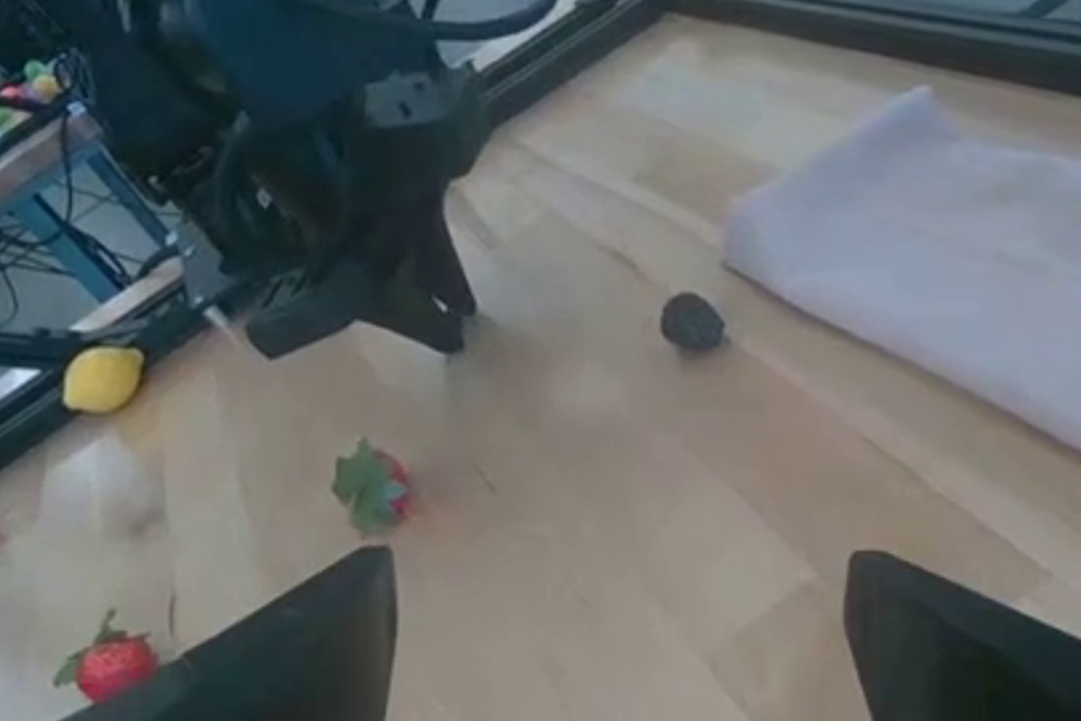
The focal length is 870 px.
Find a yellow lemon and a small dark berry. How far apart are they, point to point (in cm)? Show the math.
Yellow lemon: pixel (105, 373), depth ≈ 60.8 cm
Small dark berry: pixel (690, 312), depth ≈ 37.9 cm
Difference across the image ≈ 37.6 cm
Depth difference = 60.8 - 37.9 = 22.9 cm
Distance = sqrt(difference across the image^2 + depth difference^2) = sqrt(37.6^2 + 22.9^2) = 44.0 cm
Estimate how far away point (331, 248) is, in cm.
39.6
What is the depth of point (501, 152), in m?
0.647
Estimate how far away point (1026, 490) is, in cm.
27.0
